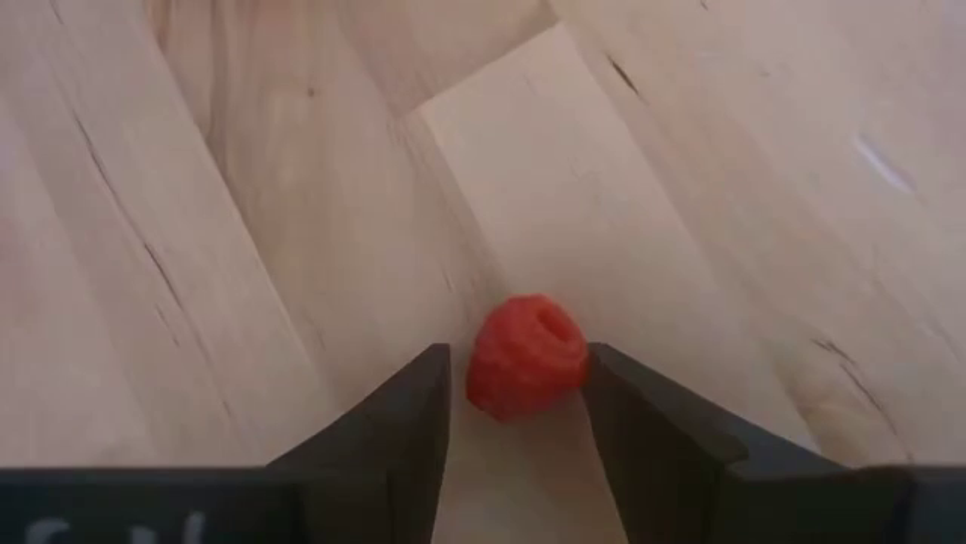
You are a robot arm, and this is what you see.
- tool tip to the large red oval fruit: 0.013 metres.
